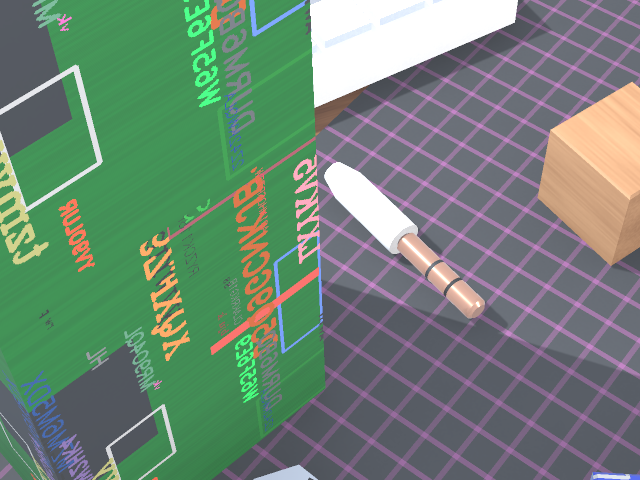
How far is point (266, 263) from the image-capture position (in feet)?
0.810

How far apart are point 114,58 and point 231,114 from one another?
1.30 inches

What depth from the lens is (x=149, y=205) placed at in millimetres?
207

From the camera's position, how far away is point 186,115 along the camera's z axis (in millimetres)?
199

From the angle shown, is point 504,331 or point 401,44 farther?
point 401,44

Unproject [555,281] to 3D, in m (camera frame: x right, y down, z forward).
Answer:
(0.063, 0.011, 0.326)

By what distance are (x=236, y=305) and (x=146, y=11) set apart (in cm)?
8.6

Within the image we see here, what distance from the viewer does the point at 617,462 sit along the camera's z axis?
29.3 cm

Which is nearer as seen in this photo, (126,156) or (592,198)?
(126,156)

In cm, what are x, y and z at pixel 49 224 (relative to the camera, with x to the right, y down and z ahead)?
(-4.3, -0.2, 19.1)

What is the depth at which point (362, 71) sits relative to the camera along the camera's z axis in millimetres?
363

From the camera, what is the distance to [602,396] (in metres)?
0.304

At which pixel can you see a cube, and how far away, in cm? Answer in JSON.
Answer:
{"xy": [598, 174], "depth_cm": 31.1}

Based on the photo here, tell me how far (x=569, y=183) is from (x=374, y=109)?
6.9 centimetres

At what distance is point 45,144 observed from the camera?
180mm

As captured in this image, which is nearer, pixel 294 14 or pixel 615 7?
pixel 294 14

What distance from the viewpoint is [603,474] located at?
0.817 ft

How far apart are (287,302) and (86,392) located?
0.053 m
